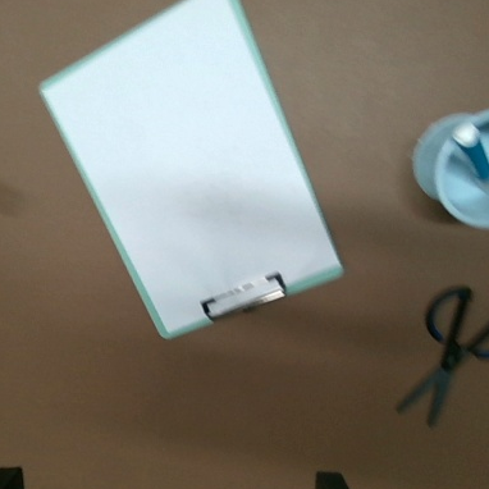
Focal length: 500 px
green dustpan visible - NO
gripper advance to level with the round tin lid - no round tin lid in view
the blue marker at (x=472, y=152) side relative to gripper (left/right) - right
